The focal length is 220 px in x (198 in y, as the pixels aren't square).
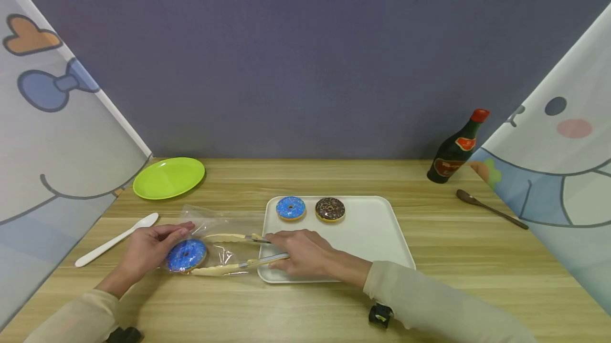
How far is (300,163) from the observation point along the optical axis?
2.242ft

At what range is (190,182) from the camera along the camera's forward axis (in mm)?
559

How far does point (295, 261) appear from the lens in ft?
1.165

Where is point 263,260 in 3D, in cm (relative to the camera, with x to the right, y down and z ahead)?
(-8.1, 18.3, 39.7)

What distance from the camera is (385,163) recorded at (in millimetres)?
679

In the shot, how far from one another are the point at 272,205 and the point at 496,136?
64.2 centimetres

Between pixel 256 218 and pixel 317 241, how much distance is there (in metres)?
0.172

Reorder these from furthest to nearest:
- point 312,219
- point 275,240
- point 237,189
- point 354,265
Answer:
point 237,189
point 312,219
point 275,240
point 354,265

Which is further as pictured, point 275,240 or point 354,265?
point 275,240

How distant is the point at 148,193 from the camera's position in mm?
532

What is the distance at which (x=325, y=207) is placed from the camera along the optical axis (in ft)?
1.638

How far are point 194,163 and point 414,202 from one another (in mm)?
599

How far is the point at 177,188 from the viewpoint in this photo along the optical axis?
0.546 m

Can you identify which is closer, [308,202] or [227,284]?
[227,284]

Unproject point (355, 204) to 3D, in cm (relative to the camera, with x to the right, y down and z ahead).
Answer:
(11.9, 9.0, 53.2)

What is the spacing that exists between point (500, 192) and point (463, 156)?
0.178 meters

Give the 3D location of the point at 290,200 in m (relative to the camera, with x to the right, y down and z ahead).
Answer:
(-0.041, 0.075, 0.511)

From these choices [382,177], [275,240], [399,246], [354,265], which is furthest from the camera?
[382,177]

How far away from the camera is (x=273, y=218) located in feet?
1.659

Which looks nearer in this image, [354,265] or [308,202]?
[354,265]

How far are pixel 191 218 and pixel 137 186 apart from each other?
209 millimetres

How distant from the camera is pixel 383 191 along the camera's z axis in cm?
58.5

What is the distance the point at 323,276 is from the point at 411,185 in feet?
1.314
